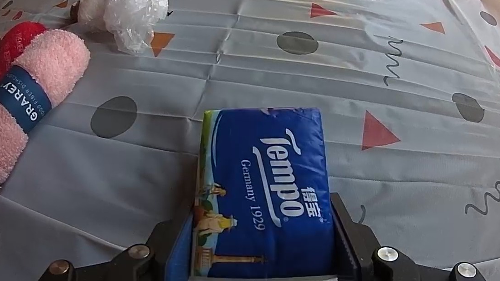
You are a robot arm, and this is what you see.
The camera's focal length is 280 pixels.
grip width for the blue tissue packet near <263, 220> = 50 mm
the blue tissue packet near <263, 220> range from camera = 95 mm
